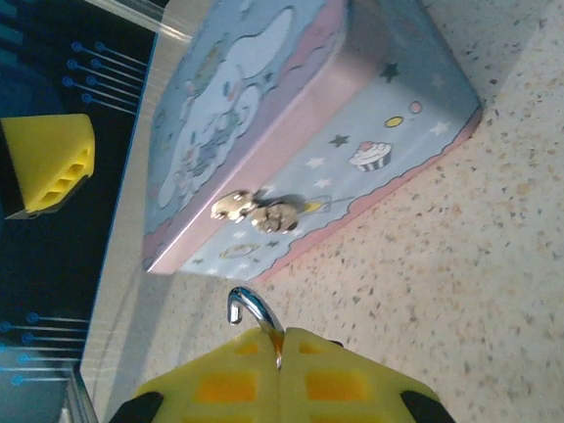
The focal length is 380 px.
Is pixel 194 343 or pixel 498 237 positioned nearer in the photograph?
pixel 498 237

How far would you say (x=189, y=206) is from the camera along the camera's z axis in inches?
6.79

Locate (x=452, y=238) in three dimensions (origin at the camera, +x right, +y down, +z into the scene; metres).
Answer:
(0.065, 0.010, 0.147)

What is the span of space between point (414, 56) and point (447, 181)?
0.05 meters

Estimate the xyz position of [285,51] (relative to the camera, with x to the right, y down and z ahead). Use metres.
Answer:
(0.001, -0.054, 0.130)

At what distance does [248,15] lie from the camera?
163 mm

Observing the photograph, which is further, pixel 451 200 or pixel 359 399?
pixel 451 200

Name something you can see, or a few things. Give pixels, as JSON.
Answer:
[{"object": "shackle", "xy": [249, 306]}]

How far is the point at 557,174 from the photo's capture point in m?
0.12

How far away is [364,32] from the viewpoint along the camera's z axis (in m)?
0.11

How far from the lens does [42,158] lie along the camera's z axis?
213 mm

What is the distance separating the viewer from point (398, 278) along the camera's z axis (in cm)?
16.3

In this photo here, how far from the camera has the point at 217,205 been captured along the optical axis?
0.518 feet

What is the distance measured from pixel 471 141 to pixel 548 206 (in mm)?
39

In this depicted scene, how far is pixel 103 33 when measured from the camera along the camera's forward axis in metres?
0.76

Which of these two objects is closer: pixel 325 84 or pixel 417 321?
pixel 325 84

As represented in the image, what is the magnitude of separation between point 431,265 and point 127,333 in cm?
42.8

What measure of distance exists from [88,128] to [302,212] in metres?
0.13
